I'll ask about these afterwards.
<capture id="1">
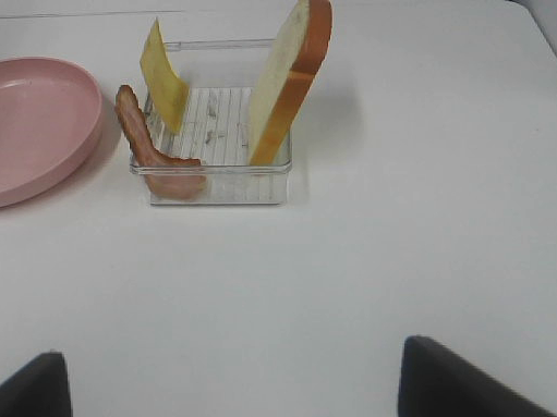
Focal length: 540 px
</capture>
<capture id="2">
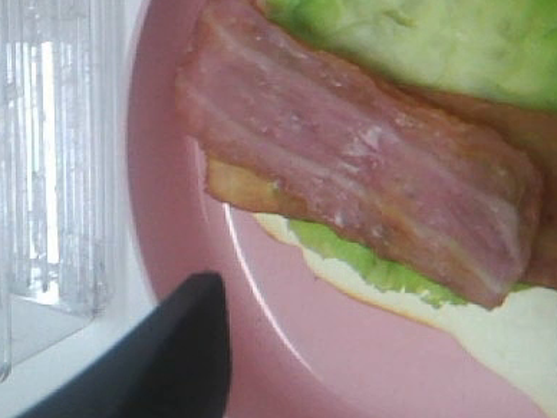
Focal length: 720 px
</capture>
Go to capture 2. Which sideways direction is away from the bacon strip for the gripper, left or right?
left

